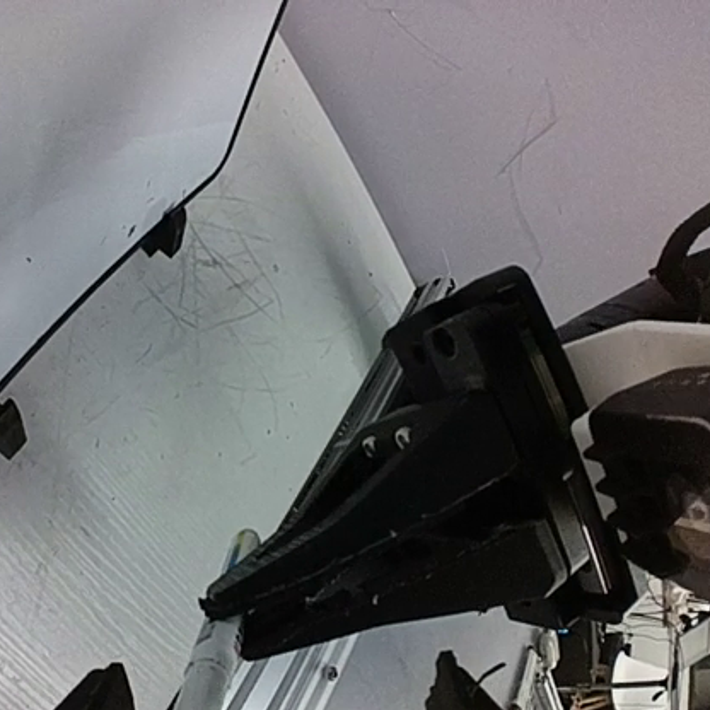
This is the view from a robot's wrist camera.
### Is there more horizontal room between the marker @ (214, 661) and the left edge of the photo than between it and the right edge?
A. no
B. yes
A

### To make the centring error on the marker @ (214, 661) worse, should the camera be rotated left or right?
A. left
B. right
B

